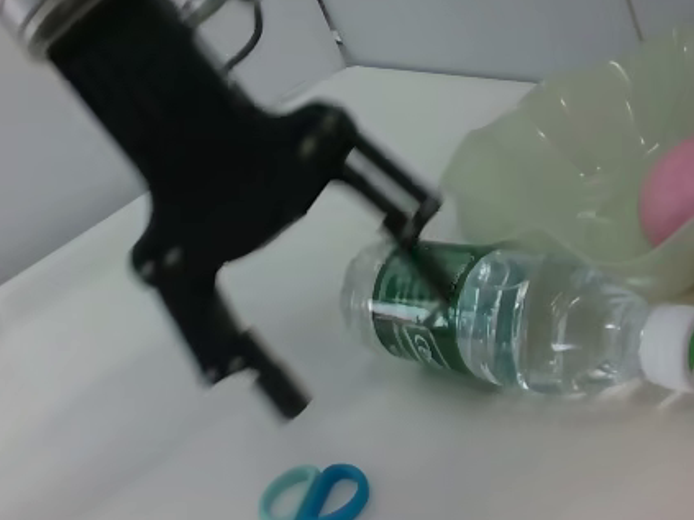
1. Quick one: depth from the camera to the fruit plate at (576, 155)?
It's 22.5 in away.
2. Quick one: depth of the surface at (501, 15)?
It's 28.6 in away.
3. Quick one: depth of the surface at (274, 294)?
It's 24.9 in away.
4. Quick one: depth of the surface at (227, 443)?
It's 20.2 in away.
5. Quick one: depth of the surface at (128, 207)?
It's 35.0 in away.
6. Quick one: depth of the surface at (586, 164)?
It's 22.5 in away.
